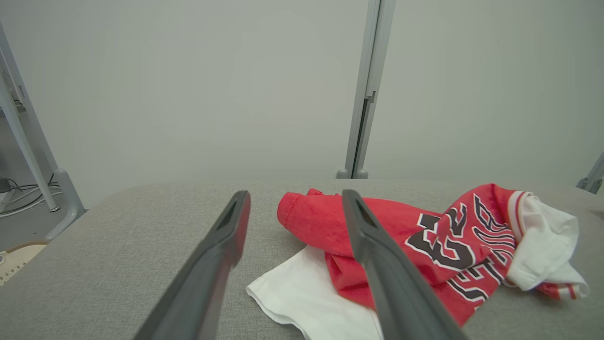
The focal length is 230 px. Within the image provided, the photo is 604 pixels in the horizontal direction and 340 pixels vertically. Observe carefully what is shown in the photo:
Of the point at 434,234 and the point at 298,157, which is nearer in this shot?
the point at 434,234

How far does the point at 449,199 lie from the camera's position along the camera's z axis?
0.41 m

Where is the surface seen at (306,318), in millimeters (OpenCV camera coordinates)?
(4, 123, 204)

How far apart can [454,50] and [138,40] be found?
0.88 meters

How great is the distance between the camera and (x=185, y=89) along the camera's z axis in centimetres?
66.0

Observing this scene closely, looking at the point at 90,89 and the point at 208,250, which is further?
the point at 90,89

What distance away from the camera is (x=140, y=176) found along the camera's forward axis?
779mm

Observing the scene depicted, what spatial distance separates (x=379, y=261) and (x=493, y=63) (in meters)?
0.91

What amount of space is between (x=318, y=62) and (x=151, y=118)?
523 mm

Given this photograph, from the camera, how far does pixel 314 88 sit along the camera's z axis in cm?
68.8

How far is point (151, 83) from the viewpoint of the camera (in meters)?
0.64

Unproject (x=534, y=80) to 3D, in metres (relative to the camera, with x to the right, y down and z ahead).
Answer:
(0.745, -0.322, 0.704)

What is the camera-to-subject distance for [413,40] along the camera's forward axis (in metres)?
0.64

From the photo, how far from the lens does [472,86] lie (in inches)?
27.81

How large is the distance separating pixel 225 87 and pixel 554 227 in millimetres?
732

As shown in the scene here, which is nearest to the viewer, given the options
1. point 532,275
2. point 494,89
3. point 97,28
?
point 532,275

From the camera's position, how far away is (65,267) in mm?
259

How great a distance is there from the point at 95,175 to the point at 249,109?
58.0cm

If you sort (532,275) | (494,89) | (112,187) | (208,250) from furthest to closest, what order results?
(112,187), (494,89), (532,275), (208,250)

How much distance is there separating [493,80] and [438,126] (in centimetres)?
20.7

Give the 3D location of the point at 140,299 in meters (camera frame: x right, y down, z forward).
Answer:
(-0.161, 0.119, 0.225)

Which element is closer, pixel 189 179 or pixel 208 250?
pixel 208 250

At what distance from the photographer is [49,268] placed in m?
0.26
